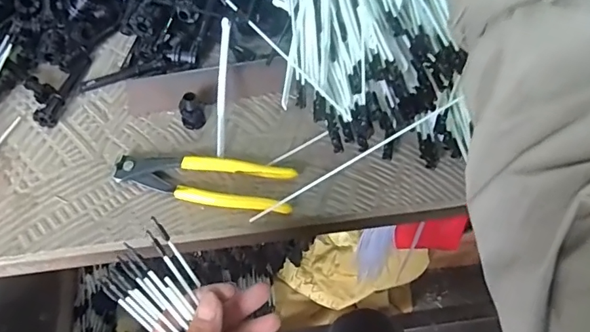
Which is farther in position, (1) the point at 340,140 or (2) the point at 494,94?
(1) the point at 340,140

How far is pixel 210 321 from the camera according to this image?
30.3 cm

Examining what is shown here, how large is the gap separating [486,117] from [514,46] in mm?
39

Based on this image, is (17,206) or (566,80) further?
(17,206)

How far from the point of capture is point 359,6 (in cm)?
45.6

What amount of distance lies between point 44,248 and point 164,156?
12.9 centimetres

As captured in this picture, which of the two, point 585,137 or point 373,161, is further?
point 373,161

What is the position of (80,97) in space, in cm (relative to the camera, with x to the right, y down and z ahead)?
(-22.3, -7.1, 50.7)

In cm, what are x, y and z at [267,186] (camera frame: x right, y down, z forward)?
(-2.5, 1.9, 45.3)

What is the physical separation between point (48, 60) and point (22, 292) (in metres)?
0.89

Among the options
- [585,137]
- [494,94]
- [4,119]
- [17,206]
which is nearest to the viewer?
[585,137]

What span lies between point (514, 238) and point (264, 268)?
79.4cm

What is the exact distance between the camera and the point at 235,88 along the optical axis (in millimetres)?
500

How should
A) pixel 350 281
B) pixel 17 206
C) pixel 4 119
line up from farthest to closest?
1. pixel 350 281
2. pixel 4 119
3. pixel 17 206

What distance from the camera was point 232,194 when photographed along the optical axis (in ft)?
1.46

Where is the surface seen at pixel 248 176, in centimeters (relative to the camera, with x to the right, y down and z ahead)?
(-4.3, 1.0, 45.7)

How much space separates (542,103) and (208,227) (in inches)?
11.33

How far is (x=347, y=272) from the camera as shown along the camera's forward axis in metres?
1.05

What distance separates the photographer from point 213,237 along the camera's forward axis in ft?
1.42

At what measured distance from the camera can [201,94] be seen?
503 mm

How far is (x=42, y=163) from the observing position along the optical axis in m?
0.46

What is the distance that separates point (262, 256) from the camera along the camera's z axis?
0.97 metres

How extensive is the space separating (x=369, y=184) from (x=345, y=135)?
5.1 centimetres
